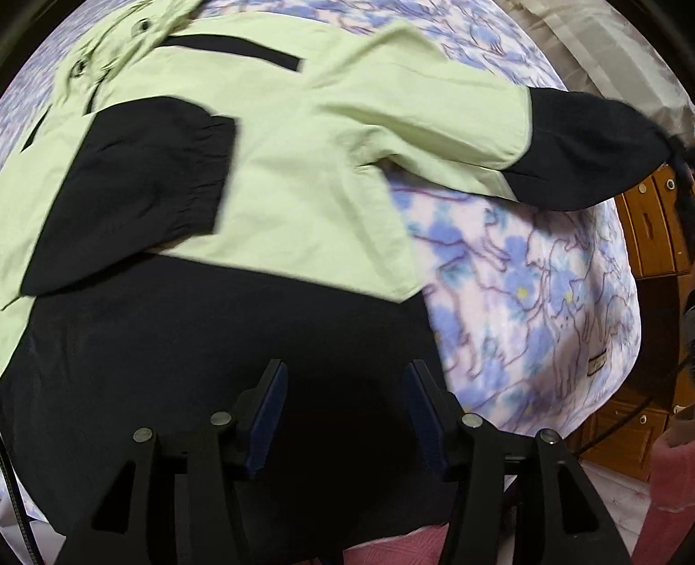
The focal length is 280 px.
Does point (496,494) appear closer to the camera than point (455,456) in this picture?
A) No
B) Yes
B)

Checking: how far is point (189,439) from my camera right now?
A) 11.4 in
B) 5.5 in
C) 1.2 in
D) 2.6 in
D)

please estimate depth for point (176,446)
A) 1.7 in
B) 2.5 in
B)

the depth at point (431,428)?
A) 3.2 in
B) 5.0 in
A)

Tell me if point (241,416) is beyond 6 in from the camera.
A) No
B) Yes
A)

